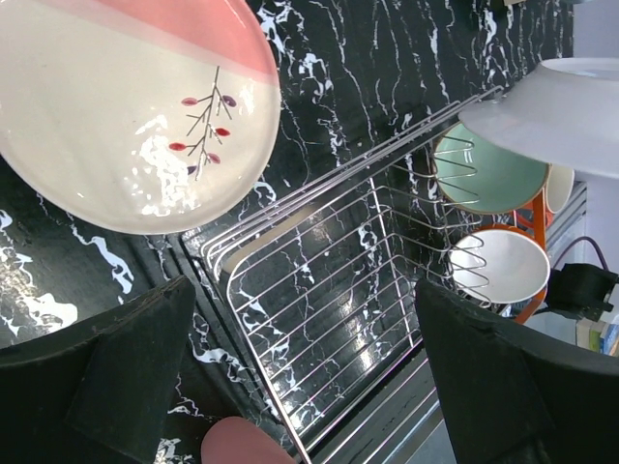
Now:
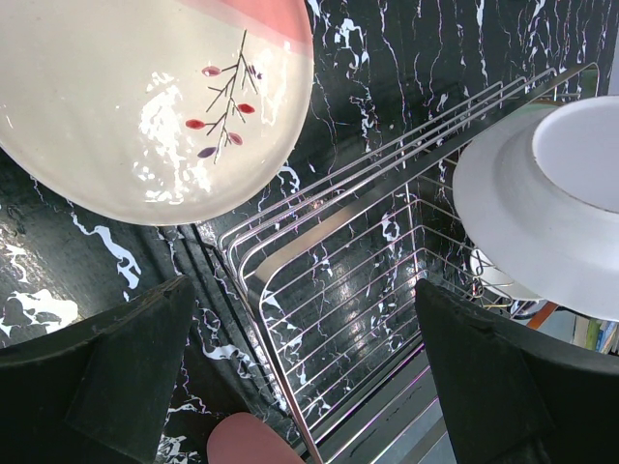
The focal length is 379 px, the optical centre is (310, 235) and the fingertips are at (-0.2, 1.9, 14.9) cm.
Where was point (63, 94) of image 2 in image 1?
[65, 125]
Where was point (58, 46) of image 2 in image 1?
[60, 87]
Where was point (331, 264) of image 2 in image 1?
[312, 271]
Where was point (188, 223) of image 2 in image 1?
[173, 233]
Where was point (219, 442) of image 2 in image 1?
[212, 445]
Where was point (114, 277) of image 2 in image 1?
[109, 283]
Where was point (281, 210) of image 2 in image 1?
[261, 221]
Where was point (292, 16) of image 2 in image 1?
[258, 53]
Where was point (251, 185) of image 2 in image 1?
[230, 198]
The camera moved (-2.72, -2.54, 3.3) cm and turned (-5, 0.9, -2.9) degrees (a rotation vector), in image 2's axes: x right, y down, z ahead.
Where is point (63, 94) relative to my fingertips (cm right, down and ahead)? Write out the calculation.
Same point in image 1: (65, 125)
Lens distortion: small
With the camera's turn undone = (65, 125) rotated by (5, -0.9, 2.9) degrees = (56, 74)
Shift in y = 74 - 94 = -20 px
Pixels from centre = 74 - 235 = -161 px
Depth = (focal length * move down - pixels from centre * move ahead) / shift = (379 * (-2.54) - (-161) * 3.3) / (-20) = (-962.66 - (-531.3)) / (-20) = -431.36 / (-20) = 21.6 cm
Right of the camera ~ -14.3 cm
Down from the camera ~ -8.2 cm
Offset = (right, down, depth) - fingertips = (-14.3, -8.2, 21.6) - (-0.2, 1.9, 14.9) = (-14.1, -10.1, 6.7) cm
Between the fingers? no
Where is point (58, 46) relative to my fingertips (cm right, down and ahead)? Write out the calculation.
Same point in image 1: (60, 87)
Lens distortion: small
With the camera's turn undone = (60, 87) rotated by (5, -0.9, 2.9) degrees = (50, 32)
Shift in y = 32 - 46 = -14 px
Pixels from centre = 32 - 235 = -203 px
Depth = (focal length * move down - pixels from centre * move ahead) / shift = (379 * (-2.54) - (-203) * 3.3) / (-14) = (-962.66 - (-669.9)) / (-14) = -292.76 / (-14) = 20.9 cm
Right of the camera ~ -14.1 cm
Down from the camera ~ -10.6 cm
Offset = (right, down, depth) - fingertips = (-14.1, -10.6, 20.9) - (-0.2, 1.9, 14.9) = (-13.9, -12.5, 6.0) cm
Between the fingers? no
